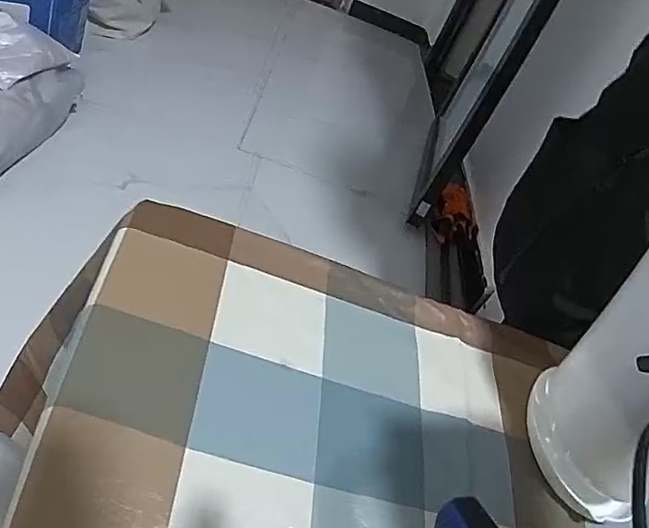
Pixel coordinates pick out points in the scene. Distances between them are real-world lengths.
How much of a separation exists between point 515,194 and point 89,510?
67.4 cm

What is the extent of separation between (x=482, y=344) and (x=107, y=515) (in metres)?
0.26

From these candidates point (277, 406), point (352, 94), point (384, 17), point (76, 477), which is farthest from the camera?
point (384, 17)

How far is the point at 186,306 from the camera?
0.936ft

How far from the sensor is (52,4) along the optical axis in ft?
3.16

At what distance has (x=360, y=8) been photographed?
88.51 inches

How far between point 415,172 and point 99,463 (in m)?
1.30

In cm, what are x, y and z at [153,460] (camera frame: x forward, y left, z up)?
(21.8, 7.0, -8.1)

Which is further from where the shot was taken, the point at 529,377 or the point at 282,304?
the point at 529,377

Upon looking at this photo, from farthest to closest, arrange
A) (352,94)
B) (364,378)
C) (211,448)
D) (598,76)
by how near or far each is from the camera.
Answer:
(352,94) > (598,76) > (364,378) > (211,448)

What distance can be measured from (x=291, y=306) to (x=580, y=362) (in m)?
0.17

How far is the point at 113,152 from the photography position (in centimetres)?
100.5

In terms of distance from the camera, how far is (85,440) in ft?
0.69

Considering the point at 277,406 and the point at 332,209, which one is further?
the point at 332,209

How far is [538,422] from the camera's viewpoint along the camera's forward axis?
0.32m

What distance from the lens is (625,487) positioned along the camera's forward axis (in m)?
0.27

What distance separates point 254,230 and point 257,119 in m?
0.41

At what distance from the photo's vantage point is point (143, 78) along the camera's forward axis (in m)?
1.25

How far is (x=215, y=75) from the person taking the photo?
1.38m

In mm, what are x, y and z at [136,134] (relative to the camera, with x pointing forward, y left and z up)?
(1077, 362, 267)

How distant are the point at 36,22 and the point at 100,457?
1077 mm

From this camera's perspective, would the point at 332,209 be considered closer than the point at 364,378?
No

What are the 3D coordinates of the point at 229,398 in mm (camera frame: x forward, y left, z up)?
(257, 44, -62)
